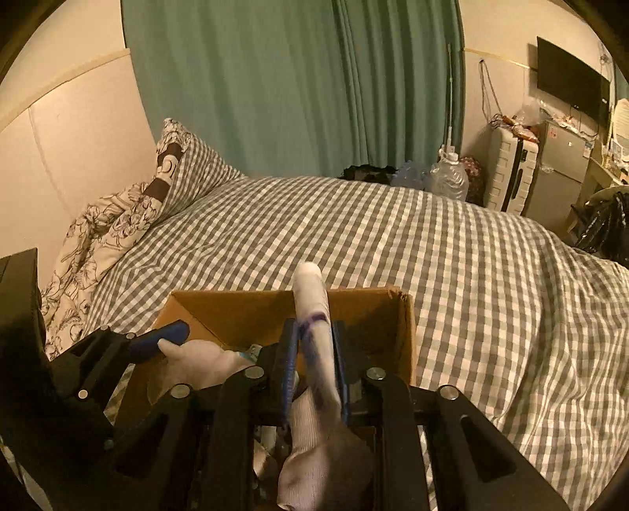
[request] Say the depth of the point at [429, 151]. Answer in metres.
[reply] About 1.663 m from the camera.
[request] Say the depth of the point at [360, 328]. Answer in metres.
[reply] About 0.191 m from the camera.
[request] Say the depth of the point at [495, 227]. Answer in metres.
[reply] About 0.292 m from the camera.
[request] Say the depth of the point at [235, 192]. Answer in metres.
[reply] About 0.516 m from the camera.
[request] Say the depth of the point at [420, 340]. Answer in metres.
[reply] About 0.220 m from the camera.
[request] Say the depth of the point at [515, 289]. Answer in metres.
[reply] About 0.216 m from the camera.
